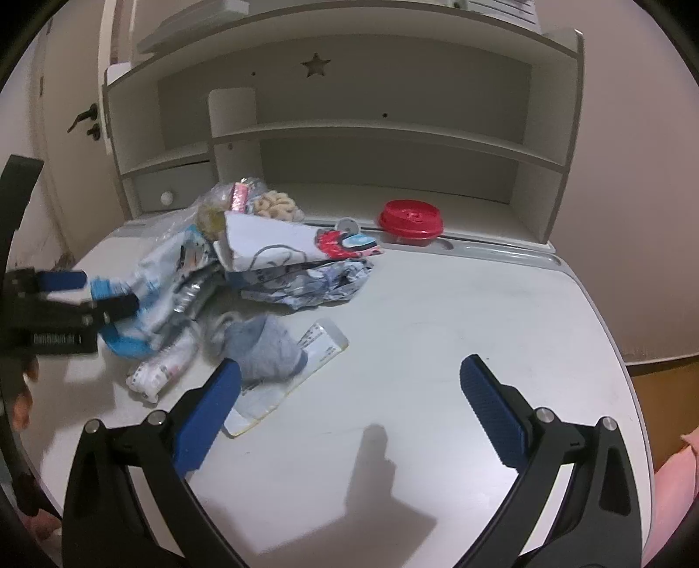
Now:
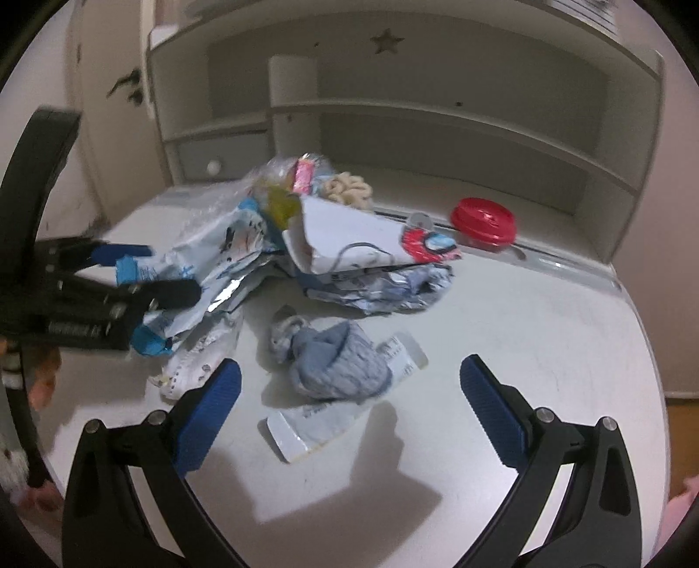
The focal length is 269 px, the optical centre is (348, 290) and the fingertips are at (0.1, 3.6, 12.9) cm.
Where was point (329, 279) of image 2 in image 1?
[256, 280]
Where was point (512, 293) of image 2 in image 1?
[435, 279]
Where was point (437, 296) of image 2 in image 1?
[356, 287]
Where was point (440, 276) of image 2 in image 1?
[354, 268]
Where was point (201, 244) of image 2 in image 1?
[162, 260]
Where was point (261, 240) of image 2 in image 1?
[206, 259]
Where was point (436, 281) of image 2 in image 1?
[352, 273]
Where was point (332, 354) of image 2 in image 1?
[252, 342]
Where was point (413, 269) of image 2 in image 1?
[330, 265]
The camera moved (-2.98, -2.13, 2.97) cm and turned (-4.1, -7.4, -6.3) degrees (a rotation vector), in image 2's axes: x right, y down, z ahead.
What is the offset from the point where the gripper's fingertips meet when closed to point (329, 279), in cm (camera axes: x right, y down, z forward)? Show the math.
In image 1: (256, 280)
Lens distortion: too large to triangulate
Depth: about 17.4 cm
Right of the camera = (x - centre x) * depth / focal length = (329 - 348) * 17.4 / 269 = -1.2 cm
Down from the camera = (y - centre y) * depth / focal length = (279 - 290) * 17.4 / 269 = -0.7 cm
From the fingertips = (right, down, depth) - fingertips = (-1.2, -0.7, 17.4) - (0.1, 3.6, 12.9) = (-1.3, -4.3, 4.5) cm
Would closing now pinch that exact spot? no
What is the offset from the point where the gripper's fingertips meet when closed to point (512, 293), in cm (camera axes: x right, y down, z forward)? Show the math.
In image 1: (435, 279)
Lens distortion: too large to triangulate
Depth: about 21.8 cm
Right of the camera: about 15.3 cm
Down from the camera: about 0.3 cm
From the fingertips = (right, down, depth) - fingertips = (15.3, 0.3, 21.8) - (0.1, 3.6, 12.9) = (15.2, -3.3, 8.9) cm
Would closing now pinch that exact spot? no
